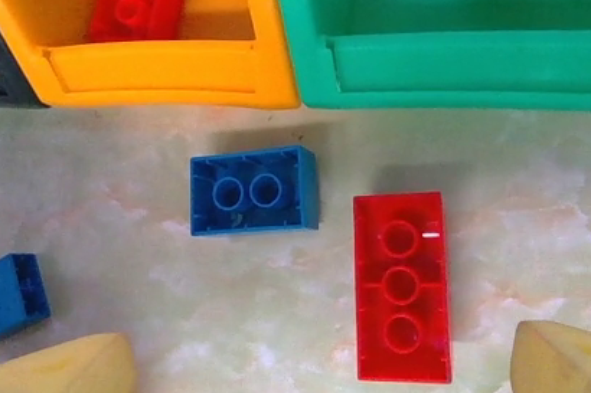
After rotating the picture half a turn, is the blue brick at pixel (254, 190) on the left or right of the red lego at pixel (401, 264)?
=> Right
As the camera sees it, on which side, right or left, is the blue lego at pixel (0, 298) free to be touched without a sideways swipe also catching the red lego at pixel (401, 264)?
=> Left
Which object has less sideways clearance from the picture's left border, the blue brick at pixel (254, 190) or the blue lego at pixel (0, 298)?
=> The blue lego
